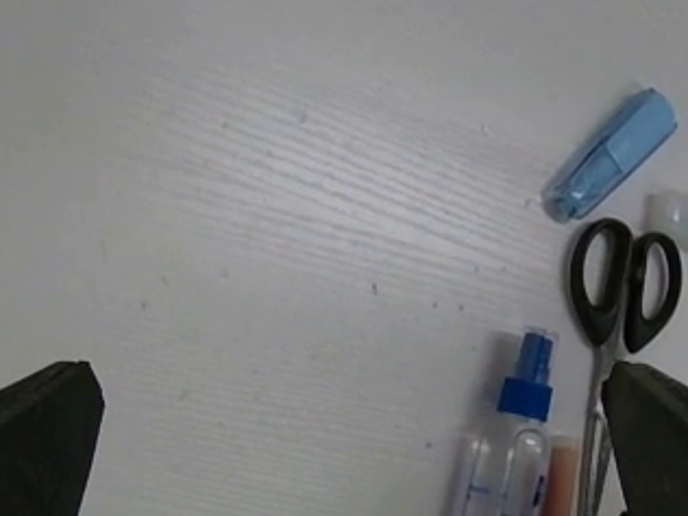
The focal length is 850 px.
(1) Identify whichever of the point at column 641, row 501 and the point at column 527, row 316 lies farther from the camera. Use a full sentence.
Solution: Ranking the point at column 641, row 501 and the point at column 527, row 316 by depth, the farther comes out as the point at column 527, row 316.
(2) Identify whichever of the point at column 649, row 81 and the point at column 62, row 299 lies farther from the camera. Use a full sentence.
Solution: Ranking the point at column 649, row 81 and the point at column 62, row 299 by depth, the farther comes out as the point at column 649, row 81.
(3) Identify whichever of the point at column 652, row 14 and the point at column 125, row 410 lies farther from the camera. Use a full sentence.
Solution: Ranking the point at column 652, row 14 and the point at column 125, row 410 by depth, the farther comes out as the point at column 652, row 14.
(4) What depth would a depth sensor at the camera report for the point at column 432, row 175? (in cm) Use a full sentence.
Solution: By my estimate, the point at column 432, row 175 is 38.5 cm from the camera.
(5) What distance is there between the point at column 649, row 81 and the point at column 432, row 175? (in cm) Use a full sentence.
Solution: Measured in 3D, the distance from the point at column 649, row 81 to the point at column 432, row 175 is 13.9 cm.
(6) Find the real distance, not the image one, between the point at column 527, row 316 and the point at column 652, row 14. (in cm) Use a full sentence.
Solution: The vector from the point at column 527, row 316 to the point at column 652, row 14 has a length of 17.6 cm.
